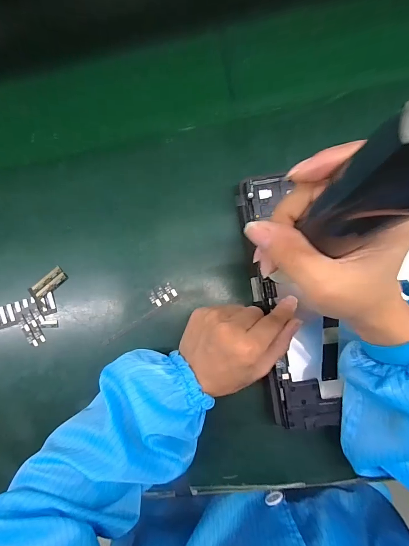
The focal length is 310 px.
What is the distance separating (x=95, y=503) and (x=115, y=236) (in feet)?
0.853

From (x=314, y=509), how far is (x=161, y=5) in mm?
898

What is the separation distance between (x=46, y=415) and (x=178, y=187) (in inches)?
11.31

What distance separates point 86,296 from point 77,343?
0.054 metres

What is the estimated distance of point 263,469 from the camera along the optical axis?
1.008ft

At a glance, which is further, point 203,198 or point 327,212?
point 203,198

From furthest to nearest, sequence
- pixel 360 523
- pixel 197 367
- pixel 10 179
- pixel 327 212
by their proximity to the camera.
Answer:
pixel 10 179
pixel 360 523
pixel 197 367
pixel 327 212

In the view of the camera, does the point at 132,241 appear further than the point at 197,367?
Yes

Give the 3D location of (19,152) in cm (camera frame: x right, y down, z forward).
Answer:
(-21.9, -14.1, 34.3)

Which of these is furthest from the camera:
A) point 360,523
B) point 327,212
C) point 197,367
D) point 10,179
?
point 10,179

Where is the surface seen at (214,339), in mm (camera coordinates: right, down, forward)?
(7, 58, 262)

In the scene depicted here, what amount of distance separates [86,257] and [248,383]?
0.700 feet

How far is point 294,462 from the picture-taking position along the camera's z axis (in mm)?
311

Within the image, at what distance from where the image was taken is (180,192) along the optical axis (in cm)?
33.7

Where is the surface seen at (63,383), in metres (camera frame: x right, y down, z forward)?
(-0.156, 0.122, 0.308)

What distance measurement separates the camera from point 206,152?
1.114 feet

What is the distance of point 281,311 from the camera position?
28.7cm

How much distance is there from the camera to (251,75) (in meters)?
0.373

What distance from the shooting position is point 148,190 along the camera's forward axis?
13.03 inches

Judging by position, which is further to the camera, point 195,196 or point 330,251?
point 195,196

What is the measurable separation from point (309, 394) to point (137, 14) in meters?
0.793

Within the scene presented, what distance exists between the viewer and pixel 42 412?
0.301 m

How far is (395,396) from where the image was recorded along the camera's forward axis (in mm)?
215
